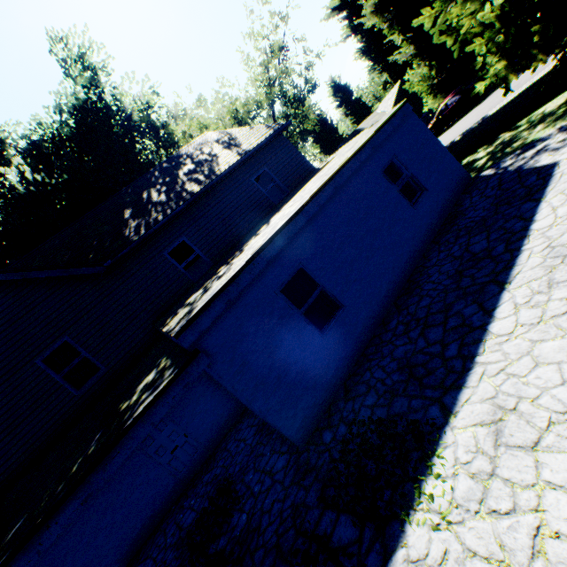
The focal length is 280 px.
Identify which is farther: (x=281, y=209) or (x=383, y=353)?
(x=281, y=209)

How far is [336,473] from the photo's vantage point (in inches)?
178

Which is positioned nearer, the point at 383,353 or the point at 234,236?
the point at 383,353

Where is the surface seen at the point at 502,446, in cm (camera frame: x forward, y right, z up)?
(304, 235, -174)

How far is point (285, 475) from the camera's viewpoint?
558 cm

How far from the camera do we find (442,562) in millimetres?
2717

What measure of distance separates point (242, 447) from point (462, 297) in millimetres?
6887

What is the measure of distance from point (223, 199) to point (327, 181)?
5.80 meters

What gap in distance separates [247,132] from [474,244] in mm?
12436

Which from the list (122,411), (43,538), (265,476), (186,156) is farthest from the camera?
(186,156)

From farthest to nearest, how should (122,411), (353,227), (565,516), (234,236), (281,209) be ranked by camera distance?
1. (234,236)
2. (281,209)
3. (353,227)
4. (122,411)
5. (565,516)

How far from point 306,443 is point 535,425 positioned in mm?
4001

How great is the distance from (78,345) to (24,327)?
1.56m

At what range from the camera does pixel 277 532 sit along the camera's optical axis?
464cm

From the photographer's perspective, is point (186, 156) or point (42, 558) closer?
point (42, 558)

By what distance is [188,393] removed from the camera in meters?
9.77

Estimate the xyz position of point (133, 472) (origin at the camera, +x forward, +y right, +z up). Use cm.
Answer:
(877, -464, -585)

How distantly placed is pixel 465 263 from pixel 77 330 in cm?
1112

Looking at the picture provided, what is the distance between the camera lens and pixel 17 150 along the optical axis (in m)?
21.2

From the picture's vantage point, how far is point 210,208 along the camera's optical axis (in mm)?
11547

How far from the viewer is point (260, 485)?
6.02 meters

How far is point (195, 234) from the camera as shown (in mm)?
11102

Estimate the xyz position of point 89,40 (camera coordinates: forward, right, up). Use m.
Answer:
(21.69, -14.81, 18.60)
